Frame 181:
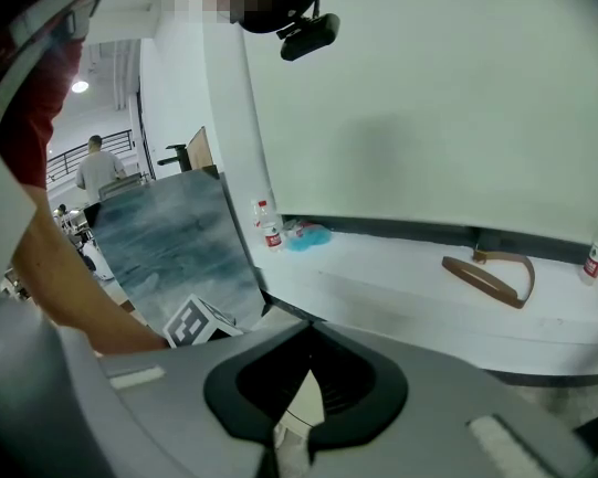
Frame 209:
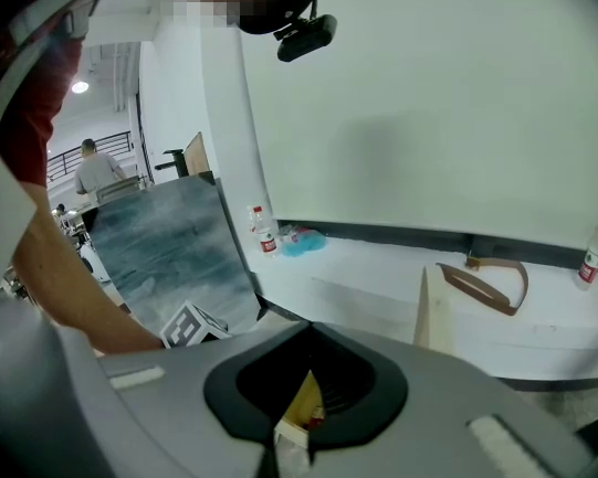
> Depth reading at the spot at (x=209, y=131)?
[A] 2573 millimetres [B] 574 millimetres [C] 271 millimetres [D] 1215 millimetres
[B] 574 millimetres
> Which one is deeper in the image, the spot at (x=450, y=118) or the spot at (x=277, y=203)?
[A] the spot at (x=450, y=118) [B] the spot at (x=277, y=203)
[B] the spot at (x=277, y=203)
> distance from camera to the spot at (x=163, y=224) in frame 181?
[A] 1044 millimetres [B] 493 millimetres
[B] 493 millimetres
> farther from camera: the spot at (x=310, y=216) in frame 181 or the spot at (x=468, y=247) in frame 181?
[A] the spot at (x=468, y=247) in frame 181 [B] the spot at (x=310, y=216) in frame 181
[B] the spot at (x=310, y=216) in frame 181
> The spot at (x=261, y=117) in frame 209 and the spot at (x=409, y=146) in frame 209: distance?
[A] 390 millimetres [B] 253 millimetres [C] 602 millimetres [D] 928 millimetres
[C] 602 millimetres
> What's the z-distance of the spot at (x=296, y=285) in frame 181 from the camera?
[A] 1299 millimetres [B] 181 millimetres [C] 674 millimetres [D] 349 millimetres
[C] 674 millimetres
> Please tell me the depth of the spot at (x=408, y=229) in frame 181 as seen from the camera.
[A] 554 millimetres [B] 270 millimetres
[A] 554 millimetres
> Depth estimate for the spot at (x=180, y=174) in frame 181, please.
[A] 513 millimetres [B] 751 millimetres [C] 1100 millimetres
[A] 513 millimetres
